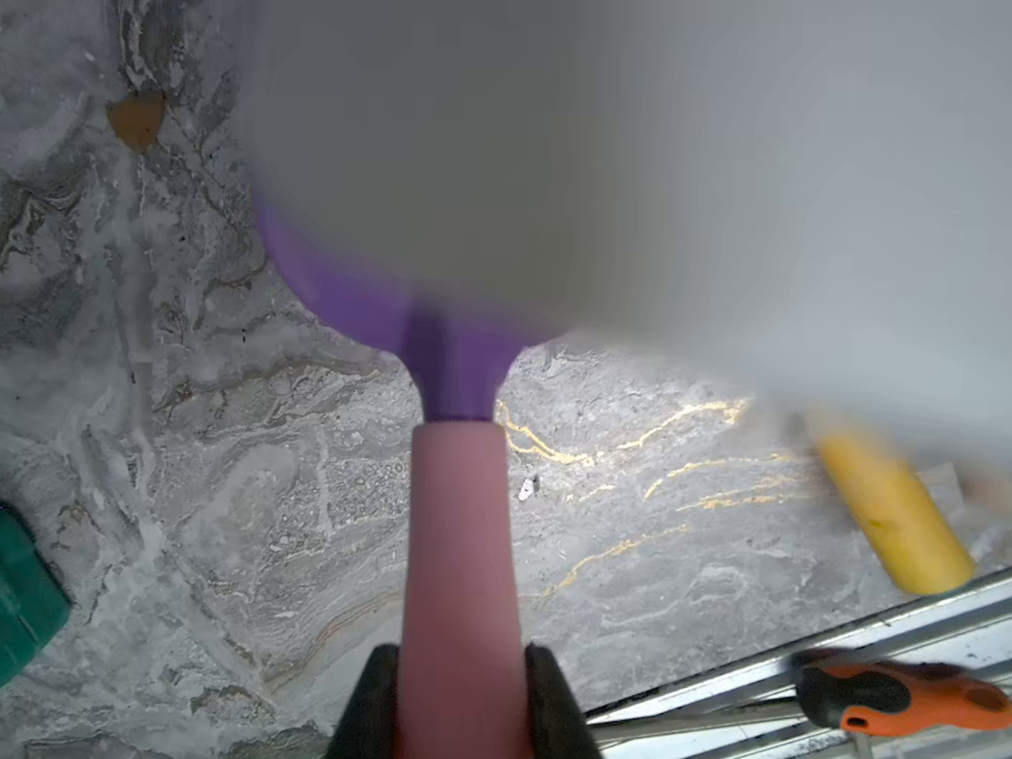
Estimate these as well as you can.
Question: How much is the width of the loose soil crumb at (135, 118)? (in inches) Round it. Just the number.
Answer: 1

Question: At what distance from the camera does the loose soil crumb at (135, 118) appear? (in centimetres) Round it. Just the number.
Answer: 20

